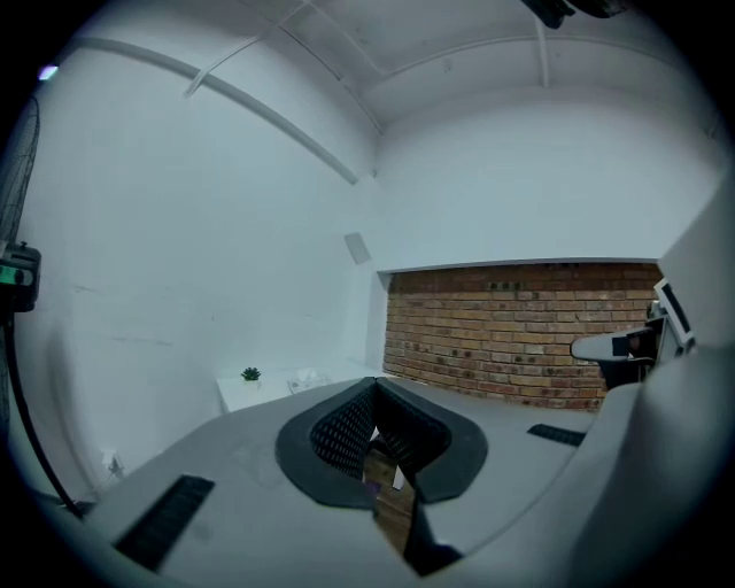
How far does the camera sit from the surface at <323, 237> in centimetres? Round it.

102 cm.

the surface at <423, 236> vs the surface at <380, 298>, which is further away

The surface at <380, 298>.

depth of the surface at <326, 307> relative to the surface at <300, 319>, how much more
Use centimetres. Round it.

15 cm.

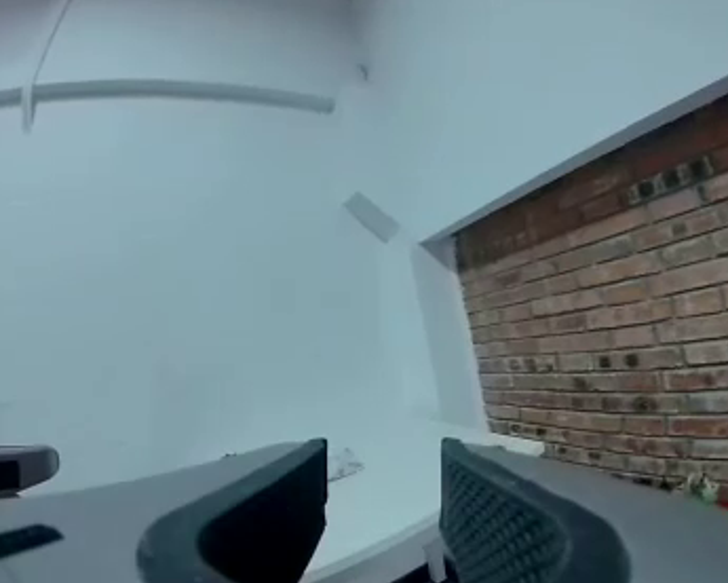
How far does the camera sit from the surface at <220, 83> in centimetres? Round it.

104 cm.

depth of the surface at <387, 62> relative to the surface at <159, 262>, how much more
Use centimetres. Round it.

28 cm.

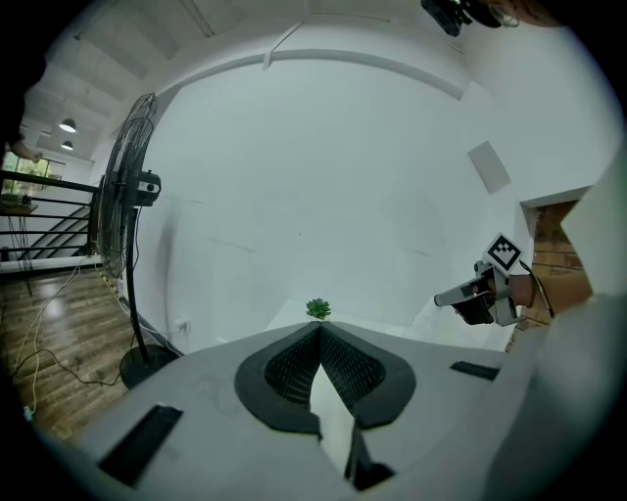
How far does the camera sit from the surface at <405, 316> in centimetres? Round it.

51 cm.

